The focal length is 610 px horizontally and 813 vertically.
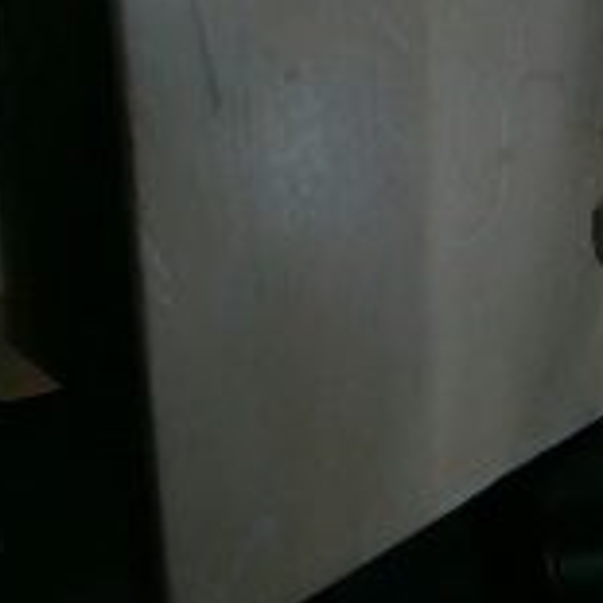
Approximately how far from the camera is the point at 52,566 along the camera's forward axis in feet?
0.474

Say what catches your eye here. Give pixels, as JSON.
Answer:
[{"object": "cream panel", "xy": [387, 169]}]

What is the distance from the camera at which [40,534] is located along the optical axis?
0.467ft

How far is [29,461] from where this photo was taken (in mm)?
140

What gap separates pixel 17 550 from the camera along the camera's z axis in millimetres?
140
